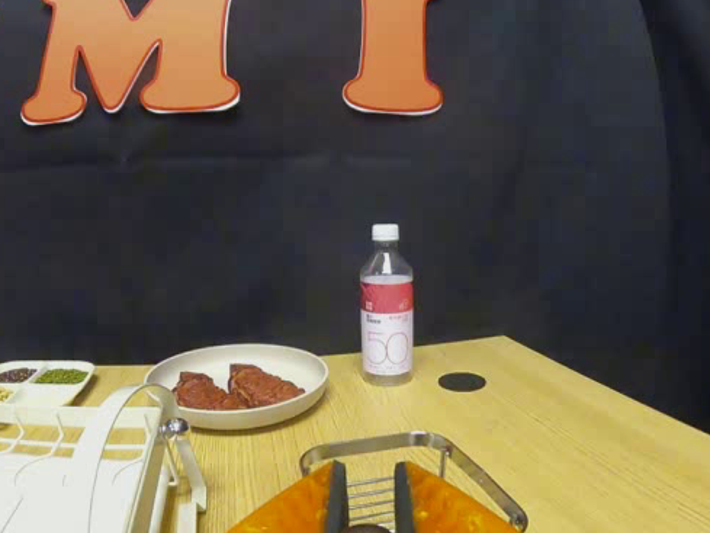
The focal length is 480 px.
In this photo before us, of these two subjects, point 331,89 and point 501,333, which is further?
point 501,333

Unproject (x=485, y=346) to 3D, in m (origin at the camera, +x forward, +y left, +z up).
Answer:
(0.605, -0.173, -0.121)

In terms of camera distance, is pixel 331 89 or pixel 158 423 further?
pixel 331 89

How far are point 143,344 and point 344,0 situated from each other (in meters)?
0.655

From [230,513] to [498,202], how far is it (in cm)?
60.5

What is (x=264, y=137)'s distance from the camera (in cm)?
62.5

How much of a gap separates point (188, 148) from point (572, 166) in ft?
1.940

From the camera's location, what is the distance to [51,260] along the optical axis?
590 mm

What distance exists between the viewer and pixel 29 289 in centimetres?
58.7

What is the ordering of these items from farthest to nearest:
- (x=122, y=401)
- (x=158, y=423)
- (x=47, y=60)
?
(x=47, y=60)
(x=158, y=423)
(x=122, y=401)

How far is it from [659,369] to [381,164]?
2.100 ft

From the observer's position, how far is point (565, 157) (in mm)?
701

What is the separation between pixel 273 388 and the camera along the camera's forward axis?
45.0 cm

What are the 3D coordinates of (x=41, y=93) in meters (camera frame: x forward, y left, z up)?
(0.552, 0.469, 0.297)

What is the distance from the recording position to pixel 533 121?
0.688 m

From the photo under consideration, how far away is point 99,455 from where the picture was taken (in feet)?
0.417

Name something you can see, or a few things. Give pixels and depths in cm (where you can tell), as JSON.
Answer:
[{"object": "water bottle", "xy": [386, 307]}, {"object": "table", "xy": [702, 516], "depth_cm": 18.7}, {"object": "wire basket", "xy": [427, 448]}]

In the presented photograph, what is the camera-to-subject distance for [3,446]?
0.947 feet
